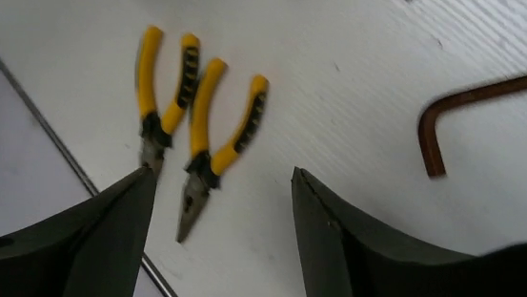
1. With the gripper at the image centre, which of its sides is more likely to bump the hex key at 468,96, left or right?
Right
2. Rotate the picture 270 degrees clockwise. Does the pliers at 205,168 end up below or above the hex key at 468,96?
Below
